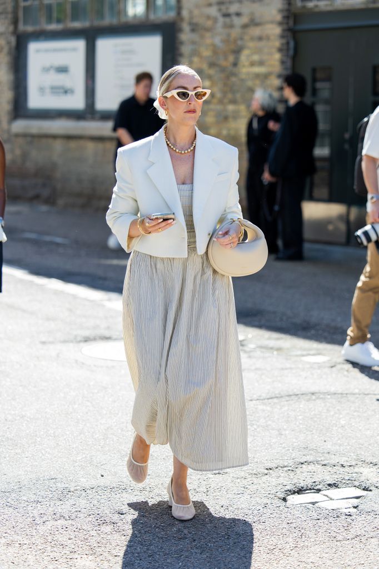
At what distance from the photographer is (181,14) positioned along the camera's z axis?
1569 cm

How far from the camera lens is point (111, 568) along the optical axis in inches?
151

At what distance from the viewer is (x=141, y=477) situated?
14.9ft

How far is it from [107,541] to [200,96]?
193 cm

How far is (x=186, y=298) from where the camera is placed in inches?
174

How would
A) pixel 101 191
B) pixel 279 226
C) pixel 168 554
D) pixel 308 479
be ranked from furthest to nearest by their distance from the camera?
pixel 101 191 > pixel 279 226 > pixel 308 479 > pixel 168 554

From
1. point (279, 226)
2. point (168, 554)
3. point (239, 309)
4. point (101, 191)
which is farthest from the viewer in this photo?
point (101, 191)

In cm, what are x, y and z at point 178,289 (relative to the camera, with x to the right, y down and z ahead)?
(-5, 2, 444)

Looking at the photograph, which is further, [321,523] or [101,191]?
[101,191]

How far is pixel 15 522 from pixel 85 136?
546 inches

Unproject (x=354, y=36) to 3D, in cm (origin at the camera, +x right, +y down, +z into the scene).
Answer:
(213, -320, 1292)

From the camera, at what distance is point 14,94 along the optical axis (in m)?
19.6

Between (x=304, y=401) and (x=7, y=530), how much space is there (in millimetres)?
2461

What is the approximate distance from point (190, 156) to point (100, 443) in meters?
1.68

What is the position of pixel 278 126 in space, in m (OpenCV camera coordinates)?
(1.08, -1.92, 12.23)

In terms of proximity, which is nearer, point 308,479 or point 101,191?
point 308,479

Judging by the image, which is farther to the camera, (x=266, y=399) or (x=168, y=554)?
(x=266, y=399)

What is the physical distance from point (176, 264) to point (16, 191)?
51.0 feet

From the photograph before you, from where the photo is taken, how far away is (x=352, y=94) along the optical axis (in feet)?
42.6

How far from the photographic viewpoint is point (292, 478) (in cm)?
479

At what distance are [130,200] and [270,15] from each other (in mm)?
10266

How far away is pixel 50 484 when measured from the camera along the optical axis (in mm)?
4680

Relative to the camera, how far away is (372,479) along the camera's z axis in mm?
4793
